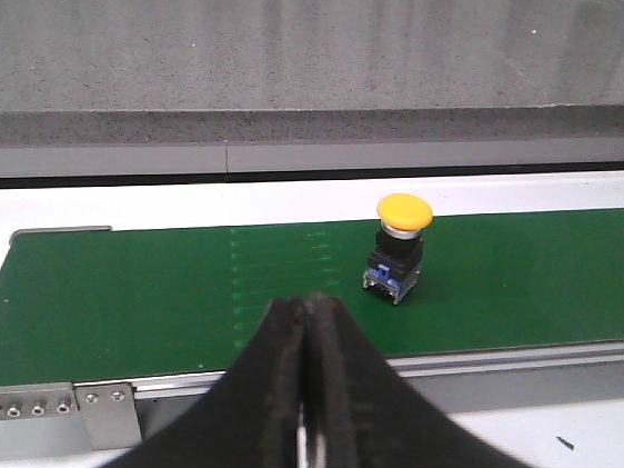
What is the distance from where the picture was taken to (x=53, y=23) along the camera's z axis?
75.1 centimetres

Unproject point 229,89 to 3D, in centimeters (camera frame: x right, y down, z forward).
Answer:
(-9.4, -16.5, 61.4)

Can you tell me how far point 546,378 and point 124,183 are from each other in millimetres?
473

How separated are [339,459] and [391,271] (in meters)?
0.313

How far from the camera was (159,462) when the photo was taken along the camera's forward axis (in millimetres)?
62

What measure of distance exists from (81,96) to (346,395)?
0.588 meters

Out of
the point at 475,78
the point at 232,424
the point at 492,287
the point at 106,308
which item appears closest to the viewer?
the point at 232,424

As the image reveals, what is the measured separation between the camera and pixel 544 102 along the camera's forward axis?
24.31 inches

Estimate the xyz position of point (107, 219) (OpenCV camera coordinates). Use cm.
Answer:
(-21.5, -1.5, 57.0)

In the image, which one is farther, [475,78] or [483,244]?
[475,78]

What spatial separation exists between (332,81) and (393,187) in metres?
0.145

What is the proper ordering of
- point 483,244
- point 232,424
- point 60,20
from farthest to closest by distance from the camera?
1. point 60,20
2. point 483,244
3. point 232,424

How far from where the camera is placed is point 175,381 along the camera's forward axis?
1.150ft

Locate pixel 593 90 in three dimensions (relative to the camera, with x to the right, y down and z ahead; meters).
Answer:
(0.333, -0.170, 0.647)

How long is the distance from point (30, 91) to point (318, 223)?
0.359 m

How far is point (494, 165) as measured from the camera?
0.663 metres

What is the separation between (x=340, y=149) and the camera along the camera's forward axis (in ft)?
2.061

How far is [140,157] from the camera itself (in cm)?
60.8

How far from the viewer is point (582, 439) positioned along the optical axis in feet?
1.331

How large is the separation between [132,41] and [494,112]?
46.9cm

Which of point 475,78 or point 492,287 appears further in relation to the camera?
point 475,78

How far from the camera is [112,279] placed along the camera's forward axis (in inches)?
16.12

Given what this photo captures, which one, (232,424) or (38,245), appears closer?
(232,424)
